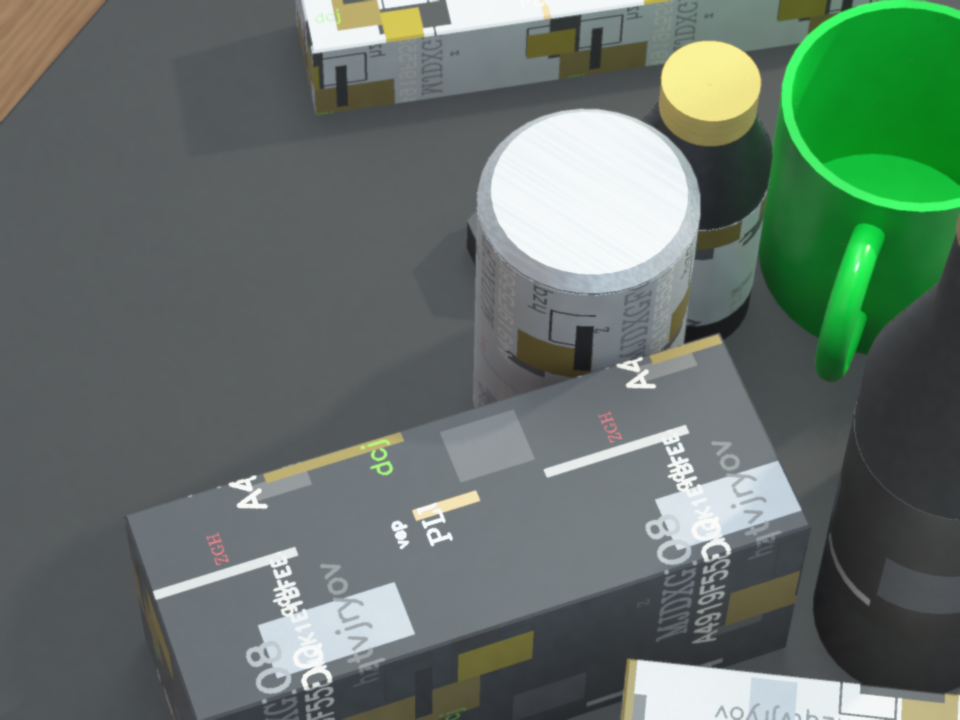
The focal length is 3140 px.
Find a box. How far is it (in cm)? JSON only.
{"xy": [484, 557], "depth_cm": 90.9}
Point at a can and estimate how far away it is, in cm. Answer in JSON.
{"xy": [580, 250], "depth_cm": 91.6}
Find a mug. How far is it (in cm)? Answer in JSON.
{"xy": [881, 144], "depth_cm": 107.5}
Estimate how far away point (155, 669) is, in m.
0.978
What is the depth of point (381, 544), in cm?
91.1
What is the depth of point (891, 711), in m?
0.892
